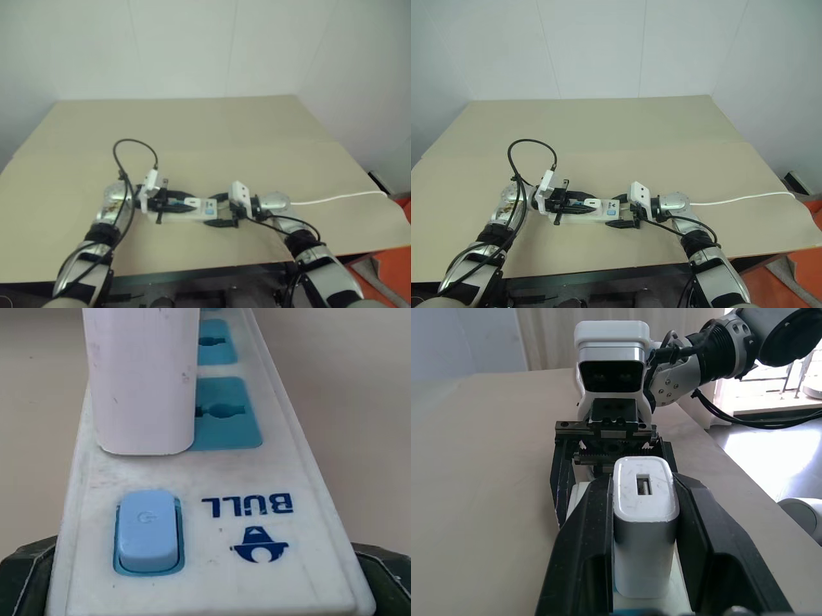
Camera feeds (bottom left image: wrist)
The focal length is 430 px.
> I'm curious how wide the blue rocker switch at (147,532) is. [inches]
0.5
